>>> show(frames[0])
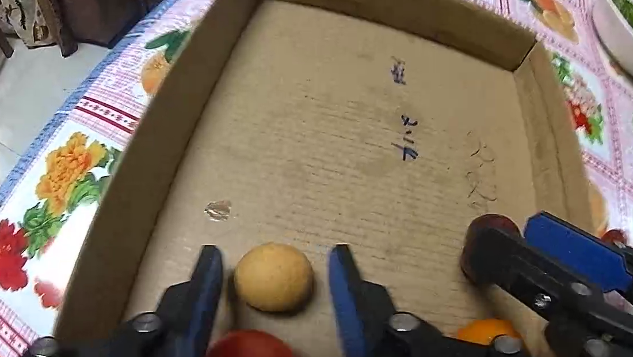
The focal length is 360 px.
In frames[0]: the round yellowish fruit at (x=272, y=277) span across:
3.0 cm
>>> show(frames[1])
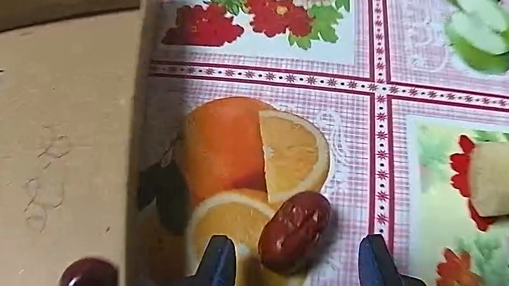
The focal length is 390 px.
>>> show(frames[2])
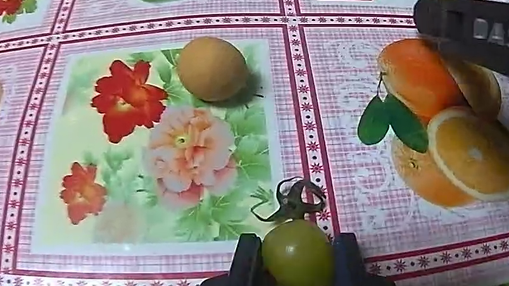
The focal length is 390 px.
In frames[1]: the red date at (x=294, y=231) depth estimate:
12.7 cm
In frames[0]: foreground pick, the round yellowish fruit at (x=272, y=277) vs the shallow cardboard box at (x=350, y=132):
The round yellowish fruit
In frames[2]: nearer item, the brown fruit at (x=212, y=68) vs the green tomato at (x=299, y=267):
The green tomato
